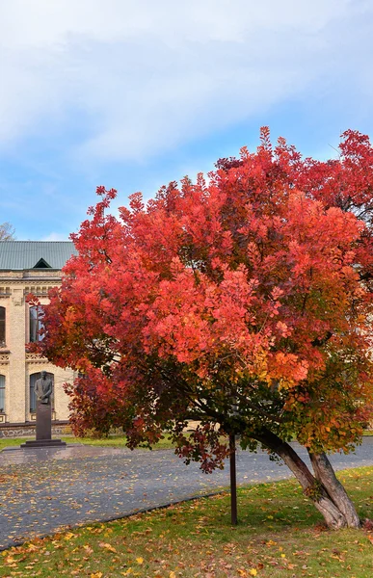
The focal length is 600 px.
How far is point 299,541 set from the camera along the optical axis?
8.20 meters

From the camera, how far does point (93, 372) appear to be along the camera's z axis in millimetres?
7648

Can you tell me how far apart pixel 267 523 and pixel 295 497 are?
2.64m

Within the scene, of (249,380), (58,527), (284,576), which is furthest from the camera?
(58,527)

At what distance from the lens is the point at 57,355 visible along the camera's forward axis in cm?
847

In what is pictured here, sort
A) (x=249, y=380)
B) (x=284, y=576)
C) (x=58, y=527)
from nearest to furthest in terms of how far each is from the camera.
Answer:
(x=284, y=576) < (x=249, y=380) < (x=58, y=527)

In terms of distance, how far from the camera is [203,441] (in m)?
8.66

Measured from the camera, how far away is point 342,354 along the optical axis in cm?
820

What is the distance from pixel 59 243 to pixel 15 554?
35.5 metres

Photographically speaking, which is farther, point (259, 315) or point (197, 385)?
point (197, 385)

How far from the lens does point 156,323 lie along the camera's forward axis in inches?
256

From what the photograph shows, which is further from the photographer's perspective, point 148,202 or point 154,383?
point 148,202

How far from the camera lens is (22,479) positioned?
16172 mm

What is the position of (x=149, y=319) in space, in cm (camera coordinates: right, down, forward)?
(-41, 34, 671)

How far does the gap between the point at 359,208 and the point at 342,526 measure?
512 centimetres

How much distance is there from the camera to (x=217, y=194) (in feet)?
23.9

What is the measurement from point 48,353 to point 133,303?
7.26ft

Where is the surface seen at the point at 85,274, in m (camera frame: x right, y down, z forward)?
(-1.45, -0.21, 8.62)

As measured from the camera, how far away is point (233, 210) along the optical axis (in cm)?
780

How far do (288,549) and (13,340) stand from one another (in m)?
31.4

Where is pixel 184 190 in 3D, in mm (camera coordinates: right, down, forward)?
(-27, -1401, 8523)

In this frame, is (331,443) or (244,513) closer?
(331,443)

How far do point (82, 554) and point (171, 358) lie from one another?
286cm
